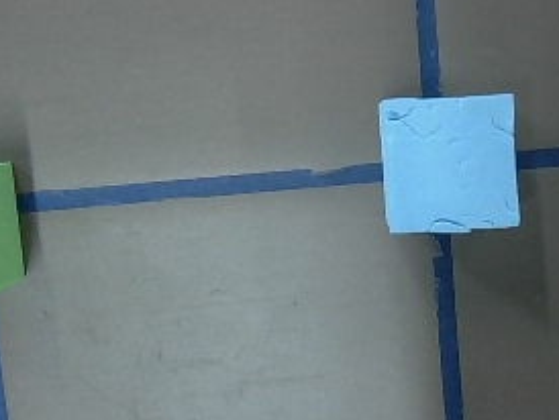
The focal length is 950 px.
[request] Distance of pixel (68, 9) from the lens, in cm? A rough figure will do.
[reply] roughly 48 centimeters
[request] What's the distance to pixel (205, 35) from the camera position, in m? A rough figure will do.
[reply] roughly 0.48 meters
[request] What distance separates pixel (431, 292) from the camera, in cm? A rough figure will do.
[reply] roughly 48 centimeters
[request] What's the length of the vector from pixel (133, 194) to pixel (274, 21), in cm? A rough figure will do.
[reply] roughly 11 centimeters
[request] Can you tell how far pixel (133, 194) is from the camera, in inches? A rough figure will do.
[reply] roughly 19 inches
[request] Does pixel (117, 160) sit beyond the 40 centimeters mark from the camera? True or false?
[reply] true
